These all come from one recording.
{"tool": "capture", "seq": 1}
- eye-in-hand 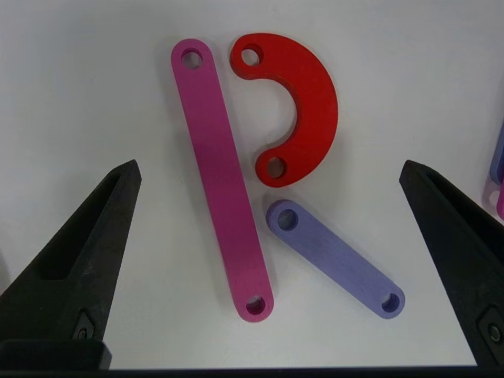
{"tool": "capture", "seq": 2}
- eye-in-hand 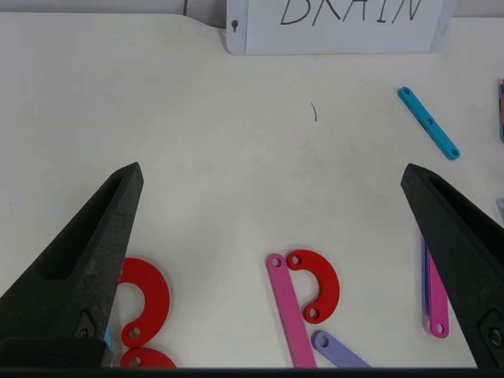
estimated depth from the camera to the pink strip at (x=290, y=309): 30.3 centimeters
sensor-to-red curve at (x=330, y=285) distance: 32.4 centimeters
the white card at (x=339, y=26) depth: 43.4 centimeters
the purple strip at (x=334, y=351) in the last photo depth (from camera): 30.2 centimeters
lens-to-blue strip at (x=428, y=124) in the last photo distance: 44.3 centimeters
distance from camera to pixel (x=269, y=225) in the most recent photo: 33.7 centimeters
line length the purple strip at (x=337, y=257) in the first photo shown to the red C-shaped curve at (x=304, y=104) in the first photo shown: 7.3 centimeters
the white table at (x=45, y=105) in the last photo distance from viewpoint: 32.5 centimeters
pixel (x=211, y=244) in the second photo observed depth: 31.4 centimeters
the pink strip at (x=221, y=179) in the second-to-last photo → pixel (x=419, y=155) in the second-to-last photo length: 10.4 centimeters
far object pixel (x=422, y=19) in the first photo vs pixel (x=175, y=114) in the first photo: pixel (x=422, y=19) in the first photo
